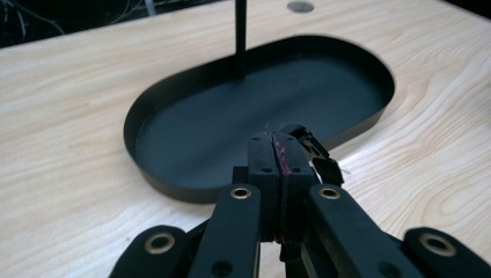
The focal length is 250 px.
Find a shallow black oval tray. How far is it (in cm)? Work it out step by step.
Position in the image: (316, 83)
Edge pixels: (136, 163), (373, 56)
Size in the image = √((373 − 136)² + (163 − 56)²) = 260 px
Real size ≈ 29.7 cm
Distance = focal length × real size / size in the image = 250 × 29.7 / 260 = 28.6 cm
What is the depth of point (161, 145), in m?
0.252
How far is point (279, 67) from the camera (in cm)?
33.5
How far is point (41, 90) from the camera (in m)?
0.303
